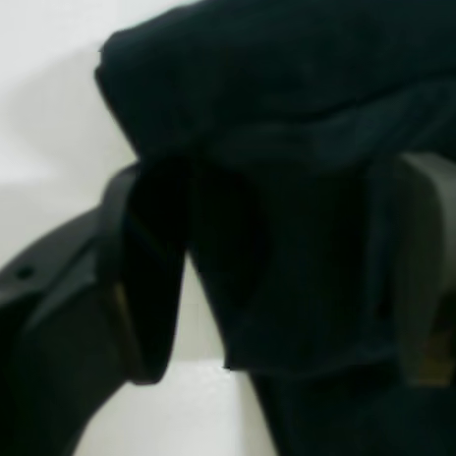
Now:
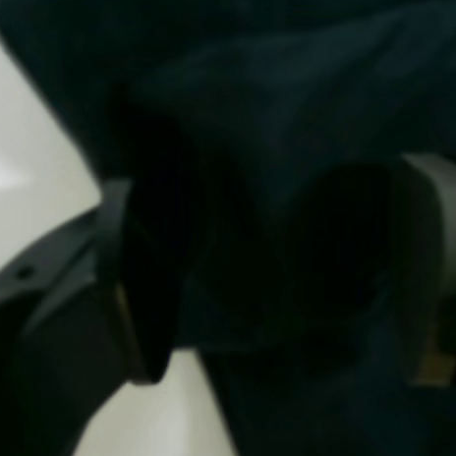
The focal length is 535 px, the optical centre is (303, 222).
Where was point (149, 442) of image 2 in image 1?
[202, 455]
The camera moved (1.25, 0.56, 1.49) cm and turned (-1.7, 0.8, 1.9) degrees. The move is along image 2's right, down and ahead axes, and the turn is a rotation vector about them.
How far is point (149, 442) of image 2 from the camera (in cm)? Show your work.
Same point in image 1: (202, 455)
Lens distortion: small
With the camera's turn undone = (202, 455) rotated by (1.7, -0.8, -1.9) degrees = (203, 440)
Shift in x = 203 − 149 = 54 px
Pixels from centre = 203 − 303 = -100 px
Depth = (focal length × move right − pixels from centre × move ahead) / shift = (535 × 1.25 − (-100) × 1.49) / 54 = (668.75 − (-149)) / 54 = 817.75 / 54 = 15.1 cm
